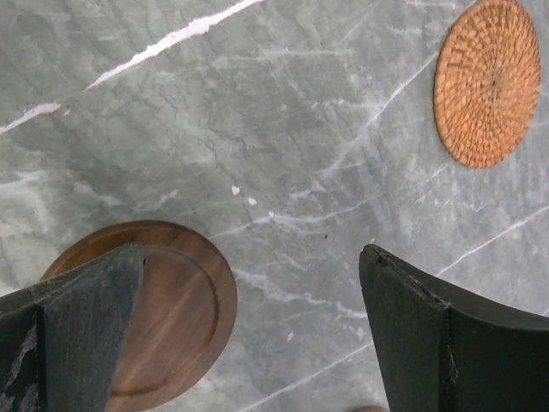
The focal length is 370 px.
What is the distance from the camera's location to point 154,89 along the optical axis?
150 mm

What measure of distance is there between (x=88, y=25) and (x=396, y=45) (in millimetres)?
155

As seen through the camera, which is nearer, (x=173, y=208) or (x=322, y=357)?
(x=173, y=208)

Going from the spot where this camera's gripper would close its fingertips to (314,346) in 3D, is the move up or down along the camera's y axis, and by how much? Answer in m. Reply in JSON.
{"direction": "down", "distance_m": 0.066}

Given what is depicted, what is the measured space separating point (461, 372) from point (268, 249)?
127 millimetres

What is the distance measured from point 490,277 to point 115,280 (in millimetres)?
291

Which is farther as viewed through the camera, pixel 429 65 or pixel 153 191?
pixel 429 65

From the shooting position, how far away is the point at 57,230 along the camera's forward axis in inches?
5.64

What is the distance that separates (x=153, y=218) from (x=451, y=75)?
0.19 metres

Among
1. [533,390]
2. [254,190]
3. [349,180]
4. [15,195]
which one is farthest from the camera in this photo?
[349,180]

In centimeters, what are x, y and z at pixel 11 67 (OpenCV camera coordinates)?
(-9.2, -4.8, 12.5)

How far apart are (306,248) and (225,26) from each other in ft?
0.38

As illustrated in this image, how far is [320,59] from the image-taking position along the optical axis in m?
0.18

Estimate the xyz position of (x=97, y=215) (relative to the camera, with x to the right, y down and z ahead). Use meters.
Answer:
(-0.072, 0.004, 0.149)

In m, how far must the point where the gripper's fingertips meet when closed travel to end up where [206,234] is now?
0.03

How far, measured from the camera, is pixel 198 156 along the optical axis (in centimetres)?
16.5

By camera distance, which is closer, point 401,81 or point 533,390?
point 533,390

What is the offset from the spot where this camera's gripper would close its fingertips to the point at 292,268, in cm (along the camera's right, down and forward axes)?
(1.9, 1.6, 5.4)

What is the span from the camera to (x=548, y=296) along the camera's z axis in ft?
1.18

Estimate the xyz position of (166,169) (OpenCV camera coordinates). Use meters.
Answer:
(-0.046, -0.016, 0.159)

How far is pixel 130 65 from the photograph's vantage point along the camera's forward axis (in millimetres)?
144

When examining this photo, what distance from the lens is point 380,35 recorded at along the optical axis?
19.9 centimetres

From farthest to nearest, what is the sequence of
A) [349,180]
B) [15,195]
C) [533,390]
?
[349,180], [15,195], [533,390]

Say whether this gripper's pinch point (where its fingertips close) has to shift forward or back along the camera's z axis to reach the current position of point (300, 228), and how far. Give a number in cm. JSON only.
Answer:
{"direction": "forward", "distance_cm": 5.1}

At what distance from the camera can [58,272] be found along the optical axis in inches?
5.57

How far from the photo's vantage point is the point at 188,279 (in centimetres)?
16.8
